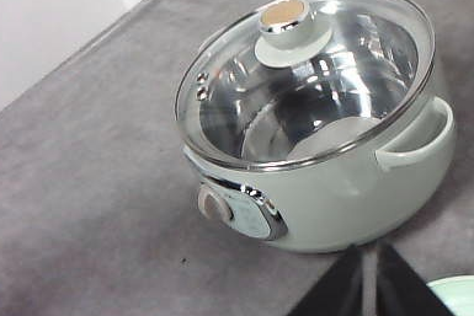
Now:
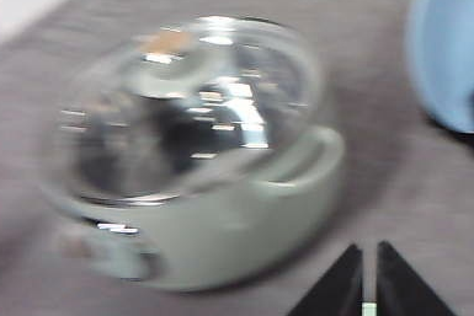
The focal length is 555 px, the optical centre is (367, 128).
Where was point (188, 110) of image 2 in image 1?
[305, 79]
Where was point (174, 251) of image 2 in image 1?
[293, 214]
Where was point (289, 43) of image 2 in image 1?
[402, 11]
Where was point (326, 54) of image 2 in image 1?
[432, 22]
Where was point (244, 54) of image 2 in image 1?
[355, 23]
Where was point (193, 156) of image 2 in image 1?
[311, 124]
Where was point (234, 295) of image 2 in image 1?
hidden
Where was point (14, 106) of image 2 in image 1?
[140, 73]
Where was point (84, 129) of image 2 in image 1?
[208, 96]
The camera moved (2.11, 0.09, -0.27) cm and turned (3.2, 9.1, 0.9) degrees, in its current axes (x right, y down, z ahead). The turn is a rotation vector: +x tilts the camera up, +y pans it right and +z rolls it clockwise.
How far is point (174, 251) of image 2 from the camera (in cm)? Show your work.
Same point in image 1: (293, 214)
Lens distortion: small
With the camera's turn undone = (293, 214) rotated by (-3.2, -9.1, -0.9) degrees = (201, 252)
Shift in x = 201 - 174 = 27 px
Pixels from centre = 201 - 367 = -166 px
Depth = (focal length · move right - pixels from centre · move ahead) / shift = (555 · 2.11 - (-166) · (-0.27)) / 27 = (1171.05 - 44.82) / 27 = 1126.23 / 27 = 41.7 cm
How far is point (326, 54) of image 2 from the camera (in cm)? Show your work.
Same point in image 1: (432, 22)
Lens distortion: small
With the camera's turn undone = (432, 22) rotated by (-3.2, -9.1, -0.9) degrees = (342, 54)
Shift in x = 342 - 326 = 16 px
Pixels from centre = 342 - 367 = -25 px
Depth = (focal length · move right - pixels from centre · move ahead) / shift = (555 · 2.11 - (-25) · (-0.27)) / 16 = (1171.05 - 6.75) / 16 = 1164.3 / 16 = 72.8 cm
